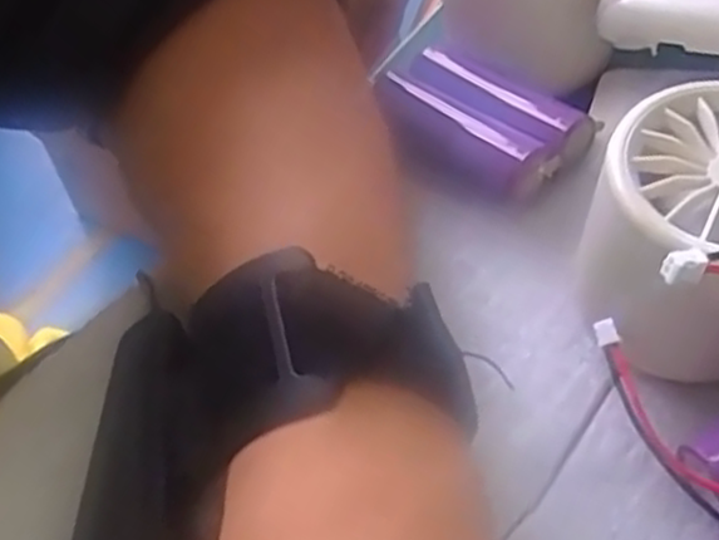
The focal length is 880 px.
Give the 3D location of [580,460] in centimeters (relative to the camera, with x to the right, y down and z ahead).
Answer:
(5.5, 4.7, 21.8)

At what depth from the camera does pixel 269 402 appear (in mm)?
158

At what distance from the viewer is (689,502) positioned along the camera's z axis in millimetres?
208

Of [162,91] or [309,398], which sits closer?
[309,398]

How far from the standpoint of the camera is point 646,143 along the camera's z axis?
0.205 meters

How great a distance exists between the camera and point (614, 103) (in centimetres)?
27.8

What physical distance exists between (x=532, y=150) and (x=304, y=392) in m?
0.130

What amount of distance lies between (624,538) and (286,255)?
10.7 cm

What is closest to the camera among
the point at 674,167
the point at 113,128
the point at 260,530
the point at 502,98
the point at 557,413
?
the point at 260,530

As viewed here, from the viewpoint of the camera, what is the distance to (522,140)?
25.8cm

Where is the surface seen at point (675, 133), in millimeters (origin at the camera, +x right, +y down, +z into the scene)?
(73, -32, 205)

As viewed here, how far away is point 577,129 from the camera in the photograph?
262 mm

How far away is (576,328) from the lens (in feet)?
0.776

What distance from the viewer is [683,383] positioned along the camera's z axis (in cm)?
22.7

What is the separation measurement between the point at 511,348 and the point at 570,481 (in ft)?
0.133

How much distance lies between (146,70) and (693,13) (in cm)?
15.4

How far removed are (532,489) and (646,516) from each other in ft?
0.089

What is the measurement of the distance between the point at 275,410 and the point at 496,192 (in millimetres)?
134

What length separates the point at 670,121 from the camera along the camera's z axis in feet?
0.675

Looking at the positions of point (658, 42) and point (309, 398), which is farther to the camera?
point (658, 42)

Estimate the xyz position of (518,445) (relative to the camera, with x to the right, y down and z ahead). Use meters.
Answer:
(0.041, 0.045, 0.224)

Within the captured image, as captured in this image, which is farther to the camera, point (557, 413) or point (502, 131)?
point (502, 131)

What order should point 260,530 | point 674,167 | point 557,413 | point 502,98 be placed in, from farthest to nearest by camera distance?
1. point 502,98
2. point 557,413
3. point 674,167
4. point 260,530
